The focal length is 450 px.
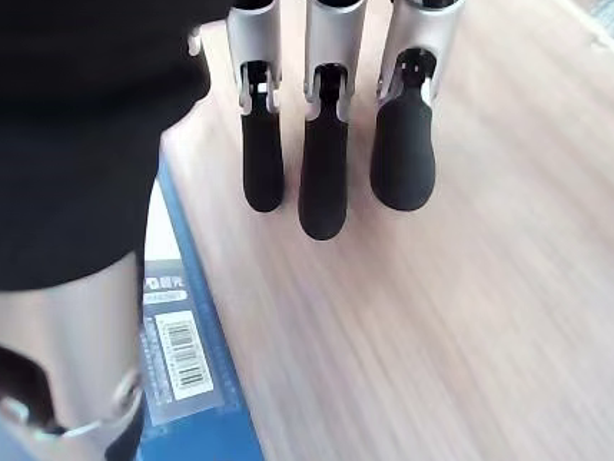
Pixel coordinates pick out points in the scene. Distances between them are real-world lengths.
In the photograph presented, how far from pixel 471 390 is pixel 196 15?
9.6cm

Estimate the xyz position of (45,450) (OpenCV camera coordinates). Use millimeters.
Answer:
(-47, 40, 76)

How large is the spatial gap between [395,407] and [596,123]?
77mm

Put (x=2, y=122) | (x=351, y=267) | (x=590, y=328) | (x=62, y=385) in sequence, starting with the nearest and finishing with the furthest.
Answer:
(x=2, y=122)
(x=62, y=385)
(x=590, y=328)
(x=351, y=267)

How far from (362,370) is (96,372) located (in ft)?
0.24

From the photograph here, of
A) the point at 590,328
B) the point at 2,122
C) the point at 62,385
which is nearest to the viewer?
the point at 2,122

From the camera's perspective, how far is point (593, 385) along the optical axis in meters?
0.10

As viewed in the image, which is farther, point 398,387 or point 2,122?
point 398,387

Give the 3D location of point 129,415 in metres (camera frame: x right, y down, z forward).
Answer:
(-0.034, 0.035, 0.083)

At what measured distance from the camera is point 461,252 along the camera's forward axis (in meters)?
0.11

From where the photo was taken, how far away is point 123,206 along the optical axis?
61 millimetres

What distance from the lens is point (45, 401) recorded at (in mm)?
71

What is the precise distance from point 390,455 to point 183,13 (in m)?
0.11

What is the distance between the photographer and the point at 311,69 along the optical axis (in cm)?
12.9

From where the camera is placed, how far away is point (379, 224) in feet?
0.42

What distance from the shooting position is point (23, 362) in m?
0.07

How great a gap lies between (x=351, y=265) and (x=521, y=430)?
53 mm

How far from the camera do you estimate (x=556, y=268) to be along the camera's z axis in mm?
102

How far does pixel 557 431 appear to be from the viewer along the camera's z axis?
98 millimetres

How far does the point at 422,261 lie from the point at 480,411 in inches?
1.37

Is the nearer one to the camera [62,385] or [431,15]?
[62,385]

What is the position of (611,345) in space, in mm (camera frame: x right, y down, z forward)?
(57, 22, 96)

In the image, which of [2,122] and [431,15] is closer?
[2,122]
